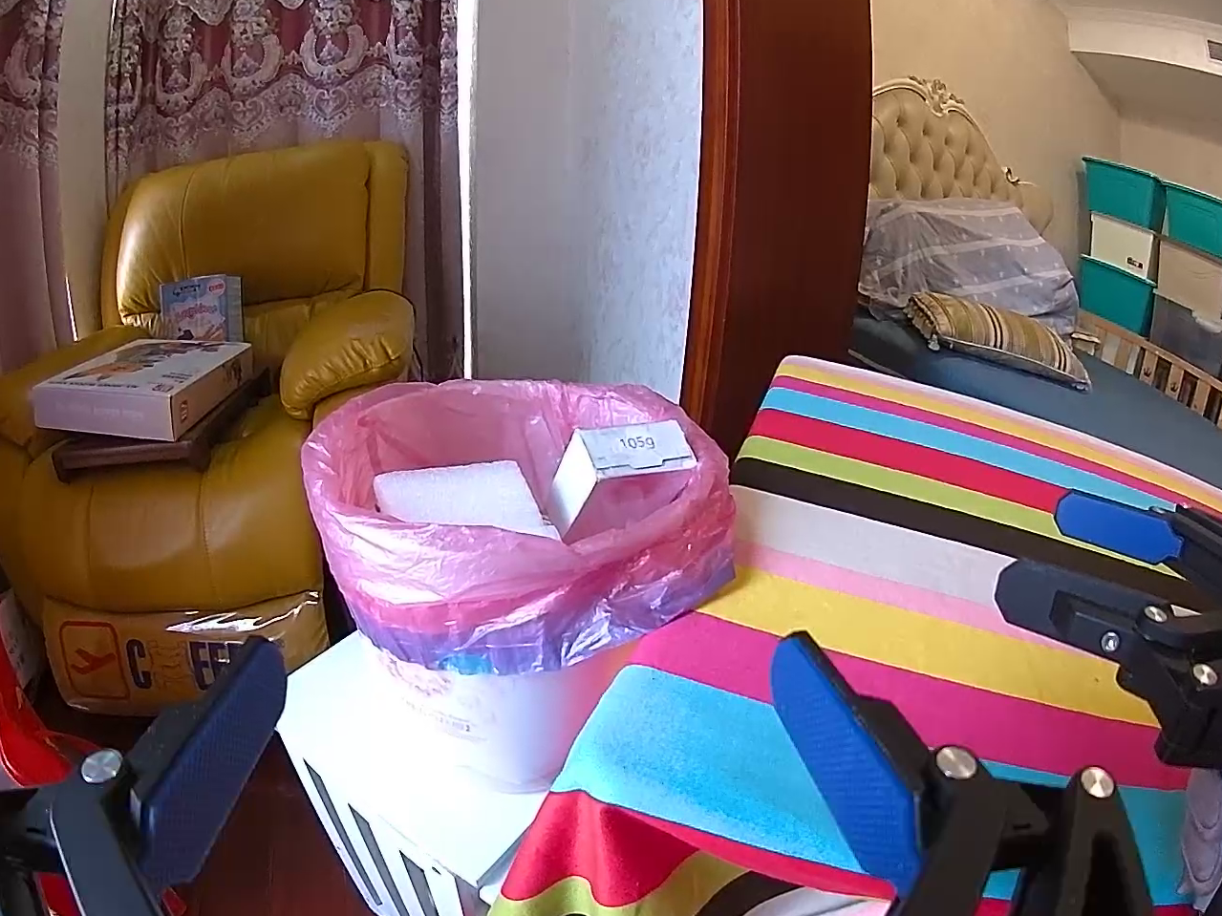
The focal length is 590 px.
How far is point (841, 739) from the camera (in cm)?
8.0
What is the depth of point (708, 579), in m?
0.275
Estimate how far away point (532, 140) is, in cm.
135.8
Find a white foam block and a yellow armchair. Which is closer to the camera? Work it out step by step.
White foam block: pixel (491, 492), depth ~ 34.2 cm
Yellow armchair: pixel (140, 570), depth ~ 78.5 cm
Depths: 34.2 < 78.5
Closer: white foam block
